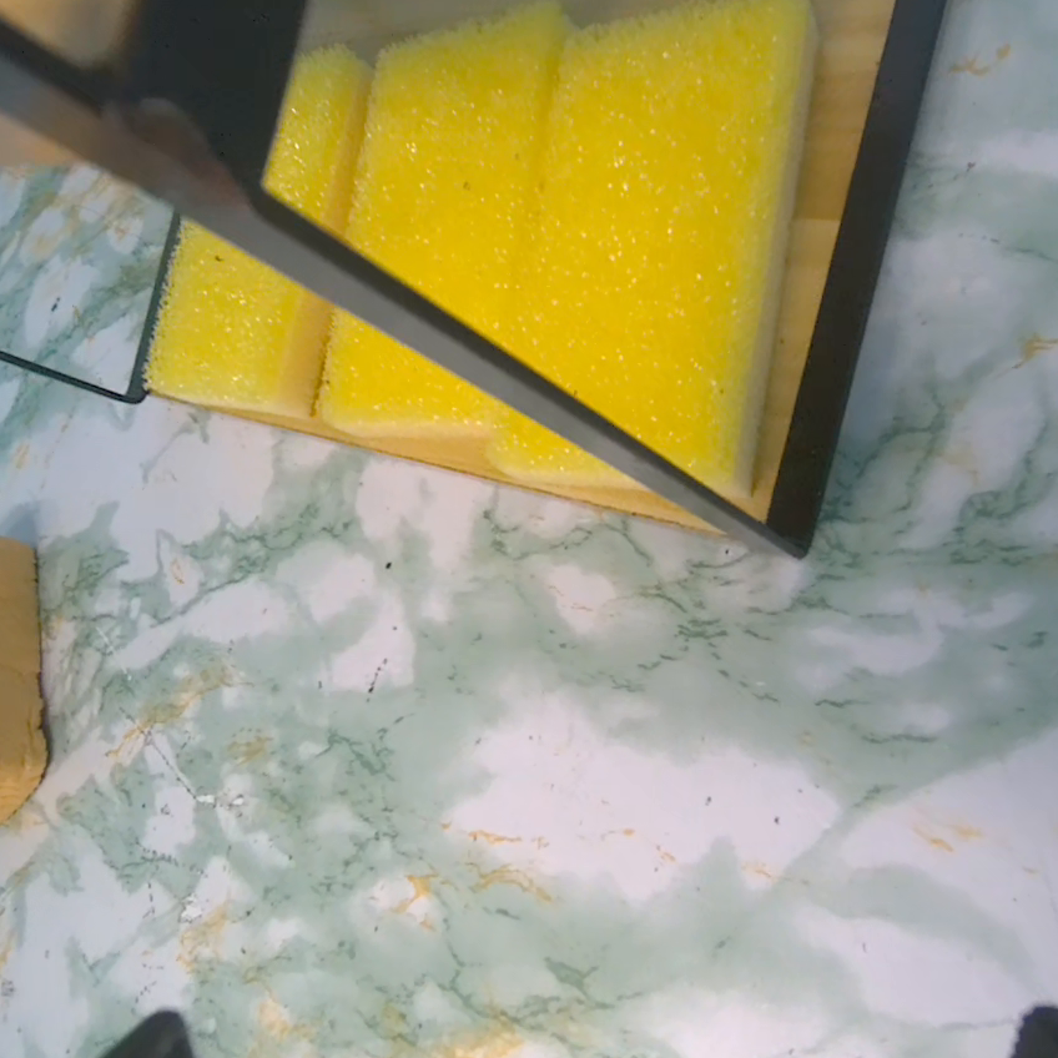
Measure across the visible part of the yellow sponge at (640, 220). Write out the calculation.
Real size ≈ 6.7 cm
Edge pixels: (539, 204), (784, 244)
Size in the image = √((784 - 539)² + (244 - 204)²) = 248 px
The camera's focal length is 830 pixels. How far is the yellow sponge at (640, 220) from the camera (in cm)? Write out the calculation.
Distance from the camera = focal length · real size / size in the image = 830 · 6.7 / 248 = 22.4 cm
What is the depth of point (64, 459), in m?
0.39
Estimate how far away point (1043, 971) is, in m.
0.17
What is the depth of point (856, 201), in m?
0.20
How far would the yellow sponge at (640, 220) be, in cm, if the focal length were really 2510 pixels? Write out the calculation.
Distance from the camera = focal length · real size / size in the image = 2510 · 6.7 / 248 = 67.8 cm
